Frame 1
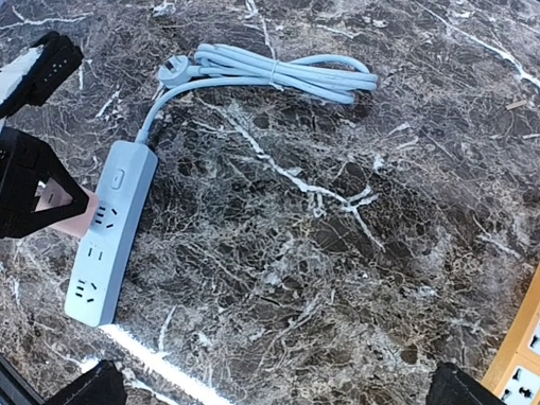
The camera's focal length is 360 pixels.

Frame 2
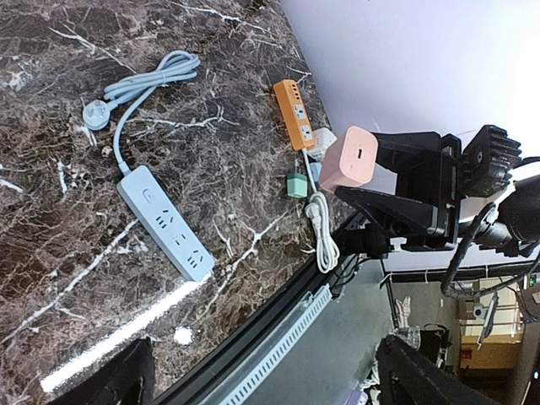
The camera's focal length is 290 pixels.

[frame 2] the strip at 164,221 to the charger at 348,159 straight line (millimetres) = 252
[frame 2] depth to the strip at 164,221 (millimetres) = 359
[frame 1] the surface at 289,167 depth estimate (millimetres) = 324
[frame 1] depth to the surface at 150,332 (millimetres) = 304
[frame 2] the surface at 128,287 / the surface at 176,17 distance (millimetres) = 458
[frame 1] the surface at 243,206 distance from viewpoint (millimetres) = 321
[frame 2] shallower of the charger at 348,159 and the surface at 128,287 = charger at 348,159
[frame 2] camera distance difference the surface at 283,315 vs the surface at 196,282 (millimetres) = 124
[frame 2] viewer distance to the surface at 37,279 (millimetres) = 251
